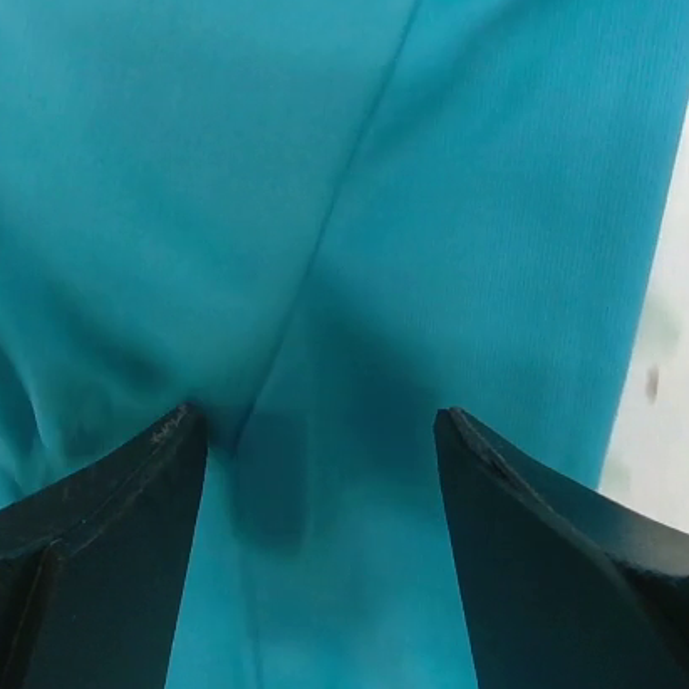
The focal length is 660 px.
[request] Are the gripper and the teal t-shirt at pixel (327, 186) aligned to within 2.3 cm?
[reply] Nope
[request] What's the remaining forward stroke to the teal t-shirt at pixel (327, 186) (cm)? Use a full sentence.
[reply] Looking down the gripper's axis, the fingertips are behind the teal t-shirt at pixel (327, 186) by 3.4 cm.
